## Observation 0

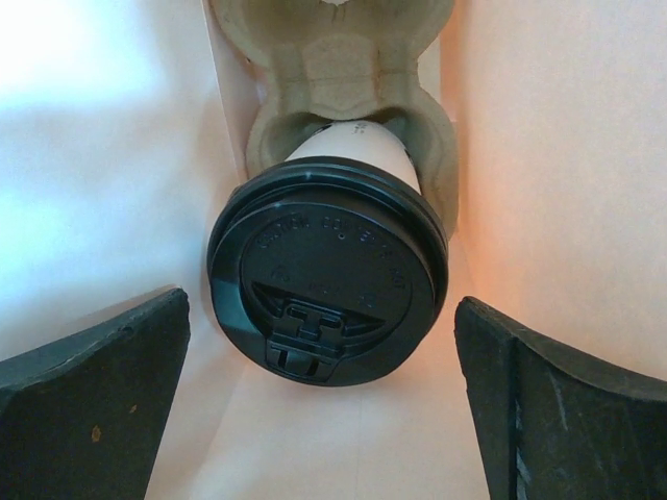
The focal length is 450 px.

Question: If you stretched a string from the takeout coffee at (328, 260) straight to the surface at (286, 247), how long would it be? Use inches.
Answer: 0.6 inches.

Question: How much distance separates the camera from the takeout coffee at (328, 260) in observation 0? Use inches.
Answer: 5.6 inches.

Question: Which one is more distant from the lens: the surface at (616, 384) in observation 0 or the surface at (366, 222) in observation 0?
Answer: The surface at (366, 222) in observation 0.

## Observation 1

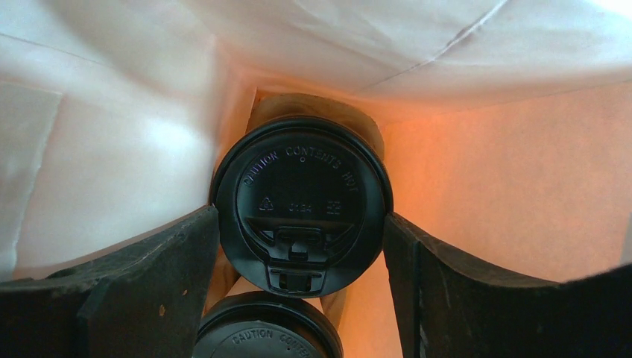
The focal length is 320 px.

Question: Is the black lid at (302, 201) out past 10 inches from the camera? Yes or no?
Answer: No.

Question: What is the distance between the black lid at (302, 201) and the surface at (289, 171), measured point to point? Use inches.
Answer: 0.6 inches.

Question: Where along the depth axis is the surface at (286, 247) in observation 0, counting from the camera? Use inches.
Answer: 5.6 inches.

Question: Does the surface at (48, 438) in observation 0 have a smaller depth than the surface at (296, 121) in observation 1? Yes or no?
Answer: Yes.

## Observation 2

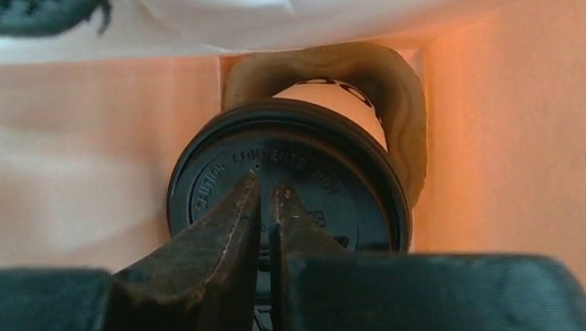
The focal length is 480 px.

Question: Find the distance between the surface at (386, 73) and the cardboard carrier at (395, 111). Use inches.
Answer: 0.7 inches.

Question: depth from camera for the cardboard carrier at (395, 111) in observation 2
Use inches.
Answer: 8.7 inches.

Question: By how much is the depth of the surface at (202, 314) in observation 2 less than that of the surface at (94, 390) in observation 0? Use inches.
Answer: 1.1 inches.

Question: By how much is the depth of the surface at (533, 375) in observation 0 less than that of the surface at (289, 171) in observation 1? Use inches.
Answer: 1.9 inches.

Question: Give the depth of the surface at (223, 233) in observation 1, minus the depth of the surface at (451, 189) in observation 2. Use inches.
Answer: -4.0 inches.

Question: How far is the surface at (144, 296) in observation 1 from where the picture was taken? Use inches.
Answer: 3.3 inches.

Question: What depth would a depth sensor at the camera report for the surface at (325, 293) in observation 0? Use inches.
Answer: 5.8 inches.

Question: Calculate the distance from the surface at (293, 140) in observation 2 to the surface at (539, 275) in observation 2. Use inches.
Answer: 5.0 inches.

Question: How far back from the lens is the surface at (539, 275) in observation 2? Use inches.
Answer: 1.4 inches.

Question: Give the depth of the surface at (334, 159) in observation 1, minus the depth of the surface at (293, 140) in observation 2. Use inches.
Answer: -1.0 inches.

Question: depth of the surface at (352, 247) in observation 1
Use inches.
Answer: 5.6 inches.

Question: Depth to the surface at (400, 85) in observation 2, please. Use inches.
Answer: 8.7 inches.

